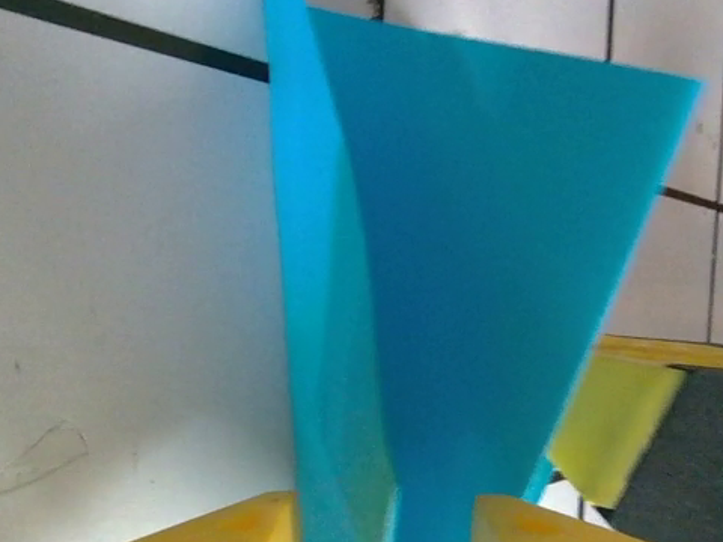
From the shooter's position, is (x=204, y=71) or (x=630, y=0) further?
(x=630, y=0)

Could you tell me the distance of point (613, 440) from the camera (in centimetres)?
12.1

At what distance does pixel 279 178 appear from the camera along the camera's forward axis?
12.0 cm

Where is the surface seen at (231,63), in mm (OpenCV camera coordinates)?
(-24, -39, 115)

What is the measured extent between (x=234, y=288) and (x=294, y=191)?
0.072ft

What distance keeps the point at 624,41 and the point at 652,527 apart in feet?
0.530

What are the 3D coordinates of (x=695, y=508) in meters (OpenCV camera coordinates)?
(0.068, 0.048, 0.115)

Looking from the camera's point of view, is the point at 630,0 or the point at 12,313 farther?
the point at 630,0

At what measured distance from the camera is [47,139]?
0.312 ft

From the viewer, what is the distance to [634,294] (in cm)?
21.7

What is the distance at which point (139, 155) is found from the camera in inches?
4.10

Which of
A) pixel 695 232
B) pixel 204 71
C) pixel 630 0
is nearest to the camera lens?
pixel 204 71

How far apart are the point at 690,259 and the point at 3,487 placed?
0.251 m

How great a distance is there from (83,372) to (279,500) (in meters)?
0.040

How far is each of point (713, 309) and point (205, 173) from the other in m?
0.244

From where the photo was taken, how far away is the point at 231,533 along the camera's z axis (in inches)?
2.94

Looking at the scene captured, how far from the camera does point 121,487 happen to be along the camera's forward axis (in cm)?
10.2

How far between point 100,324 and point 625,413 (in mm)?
103

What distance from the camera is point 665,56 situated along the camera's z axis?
226 millimetres

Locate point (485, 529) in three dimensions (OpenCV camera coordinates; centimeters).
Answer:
(1.6, 3.4, 7.6)

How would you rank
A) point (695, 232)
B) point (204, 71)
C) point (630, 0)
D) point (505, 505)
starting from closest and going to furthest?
point (505, 505) → point (204, 71) → point (630, 0) → point (695, 232)

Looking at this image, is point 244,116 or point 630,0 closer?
point 244,116

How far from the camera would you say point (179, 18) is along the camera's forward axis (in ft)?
0.355
